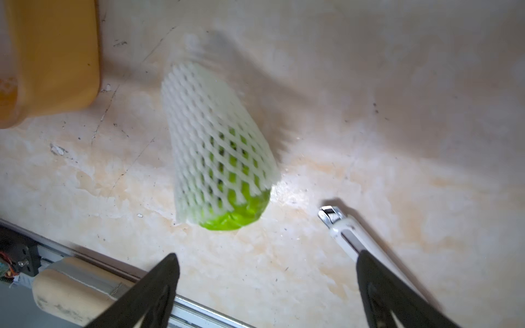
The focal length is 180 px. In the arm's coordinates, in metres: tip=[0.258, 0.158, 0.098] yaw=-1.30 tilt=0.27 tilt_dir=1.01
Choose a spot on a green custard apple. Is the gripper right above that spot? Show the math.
Green custard apple: pixel (238, 219)
Going straight down, the gripper lands at: (282, 190)
Offset right in the picture ≈ -0.024 m
Offset up in the picture ≈ 0.007 m (measured in the arm's xy plane; from this camera angle, the point appears below the landing spot)
Picture right, in the arm's axes = (cos(yaw), sin(yaw)) = (cos(-1.30), sin(-1.30)) = (0.267, -0.964)
Picture up, in the arm's axes = (-sin(yaw), cos(yaw)) = (0.964, 0.267)
Move = offset right × picture right + offset up × picture up = -0.024 × (0.267, -0.964) + 0.007 × (0.964, 0.267) = (0.000, 0.025) m
Goal = tip + move = (0.258, 0.158) + (0.000, 0.025) = (0.258, 0.183) m
Distance to move = √(0.000² + 0.025²) = 0.025 m
Lined up (within 0.02 m)? 0.025 ≥ 0.02, so no
